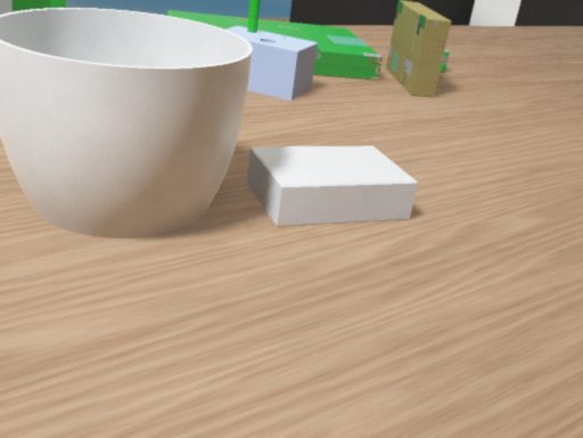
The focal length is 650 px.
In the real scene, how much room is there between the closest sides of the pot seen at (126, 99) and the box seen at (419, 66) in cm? approximately 28.2 centimeters
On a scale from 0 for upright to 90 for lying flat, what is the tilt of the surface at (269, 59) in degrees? approximately 0 degrees
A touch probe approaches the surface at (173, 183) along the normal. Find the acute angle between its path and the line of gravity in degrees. approximately 77 degrees
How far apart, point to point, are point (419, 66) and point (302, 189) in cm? approximately 30.7 centimeters
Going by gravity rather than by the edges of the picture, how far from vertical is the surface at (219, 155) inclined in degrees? approximately 9 degrees
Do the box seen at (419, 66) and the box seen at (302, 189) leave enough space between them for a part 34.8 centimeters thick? no
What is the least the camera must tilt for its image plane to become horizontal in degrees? approximately 64 degrees
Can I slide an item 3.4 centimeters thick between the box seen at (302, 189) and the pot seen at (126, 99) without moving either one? no
